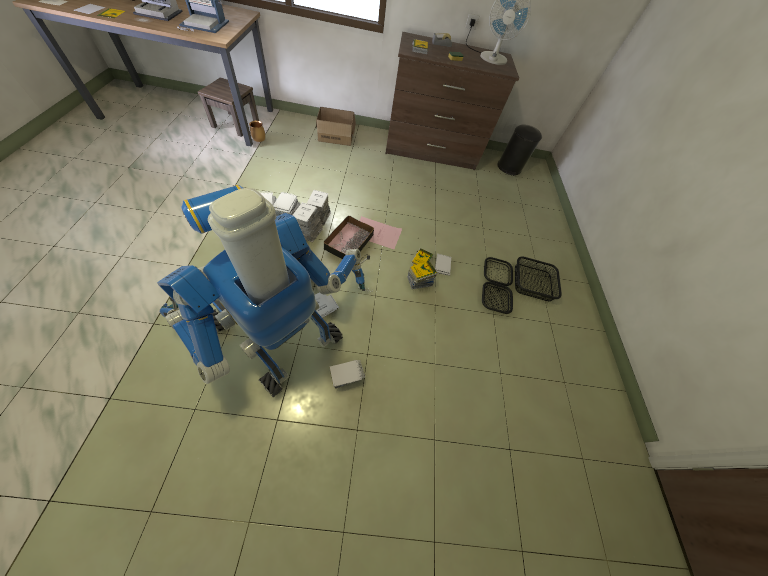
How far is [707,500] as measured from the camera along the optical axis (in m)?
1.32

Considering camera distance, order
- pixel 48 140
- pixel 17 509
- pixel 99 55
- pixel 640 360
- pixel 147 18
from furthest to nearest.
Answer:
pixel 99 55
pixel 48 140
pixel 147 18
pixel 640 360
pixel 17 509

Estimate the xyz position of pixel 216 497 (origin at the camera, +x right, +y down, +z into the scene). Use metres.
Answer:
(-0.722, 0.904, 1.261)

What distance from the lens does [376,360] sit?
1681 mm

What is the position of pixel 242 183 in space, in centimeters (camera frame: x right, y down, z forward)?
(-111.5, -82.4, 230.5)

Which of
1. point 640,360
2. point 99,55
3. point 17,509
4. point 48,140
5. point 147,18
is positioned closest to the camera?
point 17,509

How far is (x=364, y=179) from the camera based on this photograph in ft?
8.29

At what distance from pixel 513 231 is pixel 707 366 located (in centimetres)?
141.0

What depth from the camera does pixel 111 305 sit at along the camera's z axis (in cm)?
164.8

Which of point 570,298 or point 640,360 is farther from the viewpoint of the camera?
point 570,298

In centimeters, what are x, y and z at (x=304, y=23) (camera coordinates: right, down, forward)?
(-64.1, -213.1, 235.6)

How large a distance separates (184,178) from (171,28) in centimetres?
94.5

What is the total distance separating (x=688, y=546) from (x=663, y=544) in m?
0.10

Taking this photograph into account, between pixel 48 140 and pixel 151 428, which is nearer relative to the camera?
pixel 151 428

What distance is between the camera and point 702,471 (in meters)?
1.36

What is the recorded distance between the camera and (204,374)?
1150mm

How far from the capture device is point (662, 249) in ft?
5.59

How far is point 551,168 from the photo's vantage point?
295.8cm

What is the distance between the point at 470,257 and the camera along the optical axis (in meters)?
2.21

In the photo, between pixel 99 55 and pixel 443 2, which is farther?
pixel 99 55

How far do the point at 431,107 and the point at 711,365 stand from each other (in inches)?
93.70

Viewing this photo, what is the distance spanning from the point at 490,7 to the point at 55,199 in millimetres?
3371

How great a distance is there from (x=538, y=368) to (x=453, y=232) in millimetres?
1146
